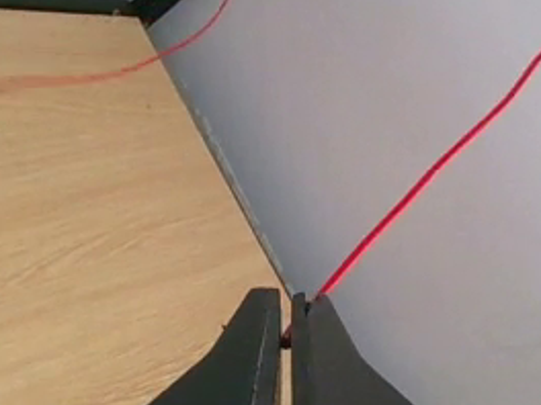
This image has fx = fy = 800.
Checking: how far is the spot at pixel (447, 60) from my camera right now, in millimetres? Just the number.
824

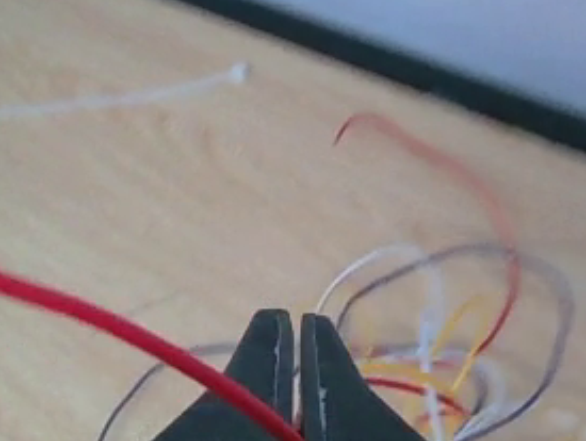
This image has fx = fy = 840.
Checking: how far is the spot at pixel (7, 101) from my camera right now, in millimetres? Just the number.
472

